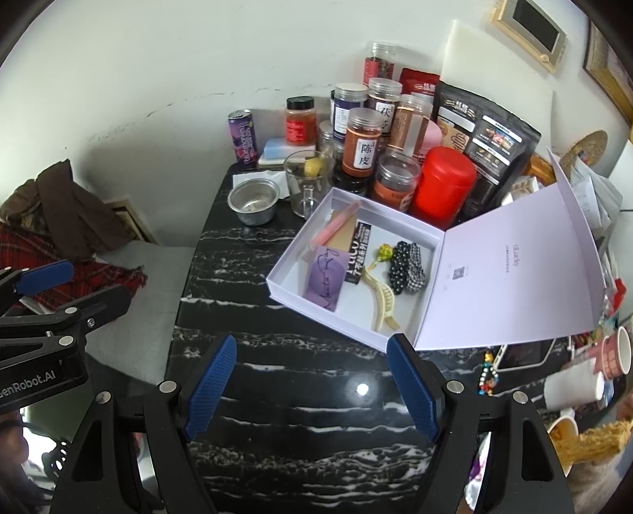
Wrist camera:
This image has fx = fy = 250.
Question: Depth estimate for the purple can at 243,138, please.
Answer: 50.7 cm

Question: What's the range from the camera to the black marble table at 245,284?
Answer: 39.7 cm

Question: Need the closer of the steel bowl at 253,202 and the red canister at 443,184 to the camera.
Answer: The red canister

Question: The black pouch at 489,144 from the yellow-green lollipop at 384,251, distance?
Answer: 30.6 cm

